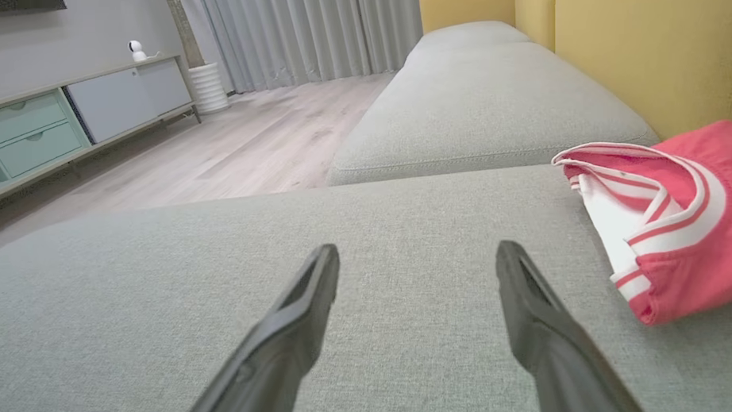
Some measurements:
<question>At which pixel can you see the low TV cabinet, and how far away, in centimeters? It may not be in the frame, in which case answer "missing".</question>
<answer>(23, 128), 197.8 cm</answer>
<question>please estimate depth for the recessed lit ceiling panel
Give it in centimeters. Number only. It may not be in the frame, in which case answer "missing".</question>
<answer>missing</answer>
